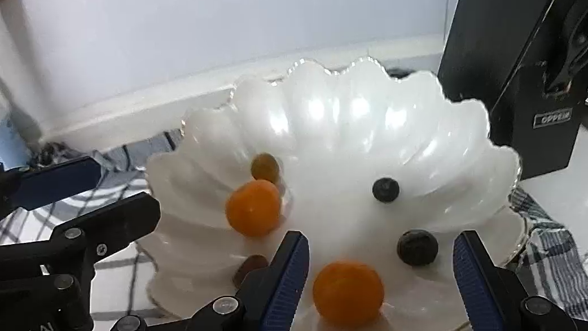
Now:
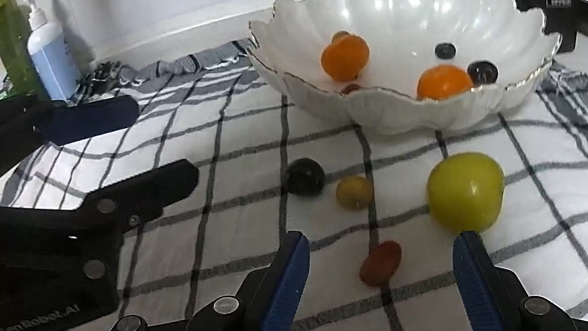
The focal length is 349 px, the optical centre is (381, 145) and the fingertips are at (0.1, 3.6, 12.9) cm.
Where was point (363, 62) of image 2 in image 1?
[275, 218]
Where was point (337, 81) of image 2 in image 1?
[246, 235]
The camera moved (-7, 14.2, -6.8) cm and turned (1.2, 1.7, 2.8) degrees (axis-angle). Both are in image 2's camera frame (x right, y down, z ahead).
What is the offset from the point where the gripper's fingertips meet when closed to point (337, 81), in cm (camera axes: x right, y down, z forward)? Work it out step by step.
In image 1: (246, 235)
Lens distortion: large, but it mostly cancels out here
Corrected for the turn = (246, 235) rotated by (-1.2, -1.7, -2.8) degrees = (238, 251)
Disparity in y = 251 - 81 = 170 px
Pixels from centre = 251 - 145 = 106 px
Depth = (focal length * move down - pixels from centre * move ahead) / disparity = (349 * 14.2 - 106 * (-6.8)) / 170 = (4955.8 - (-720.8)) / 170 = 5676.6 / 170 = 33.4 cm
Right of the camera = (x - centre x) * depth / focal length = (337 - 381) * 33.4 / 349 = -4.2 cm
Down from the camera = (y - centre y) * depth / focal length = (81 - 145) * 33.4 / 349 = -6.1 cm
From the fingertips = (right, down, depth) - fingertips = (-4.2, -6.1, 33.4) - (0.1, 3.6, 12.9) = (-4.3, -9.7, 20.5) cm
If I closed now, would that point be between the fingertips? no
